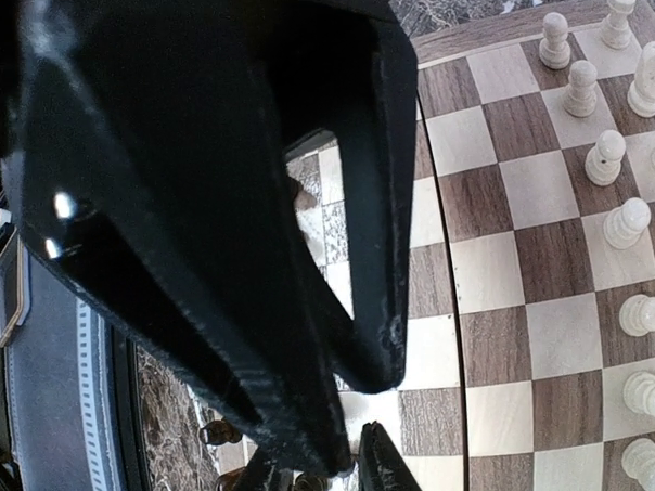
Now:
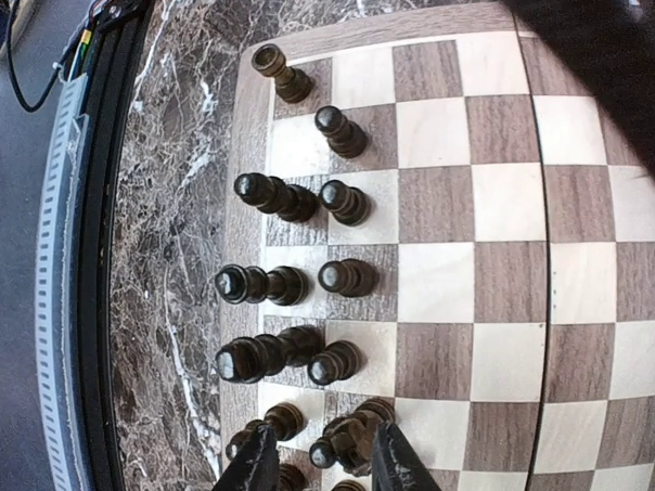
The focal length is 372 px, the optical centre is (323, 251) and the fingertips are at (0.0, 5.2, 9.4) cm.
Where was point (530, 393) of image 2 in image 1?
[450, 380]
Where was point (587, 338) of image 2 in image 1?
[497, 323]
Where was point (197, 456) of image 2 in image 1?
[209, 468]
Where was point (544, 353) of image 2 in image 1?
[457, 341]
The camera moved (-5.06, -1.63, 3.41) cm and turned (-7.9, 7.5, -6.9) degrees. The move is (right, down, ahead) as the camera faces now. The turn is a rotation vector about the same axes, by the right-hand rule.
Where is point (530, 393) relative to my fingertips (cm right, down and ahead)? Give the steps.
Same point in image 1: (450, 380)
Lens distortion: too large to triangulate
Estimated depth ≈ 11.9 cm
Right of the camera ≈ 7.8 cm
Down from the camera ≈ 5.4 cm
From the fingertips = (right, down, depth) - fingertips = (7.8, 5.4, 11.9) - (0.0, 5.2, 9.4) = (7.8, 0.2, 2.5) cm
Is that point where the fingertips would close? no
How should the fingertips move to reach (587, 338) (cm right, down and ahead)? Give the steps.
Same point in image 1: (497, 323)
Lens distortion: too large to triangulate
Estimated depth ≈ 11.3 cm
Right of the camera ≈ 9.9 cm
Down from the camera ≈ 3.3 cm
From the fingertips = (right, down, depth) - fingertips = (9.9, 3.3, 11.3) - (0.0, 5.2, 9.4) = (9.9, -1.9, 1.9) cm
Is that point where the fingertips would close? no
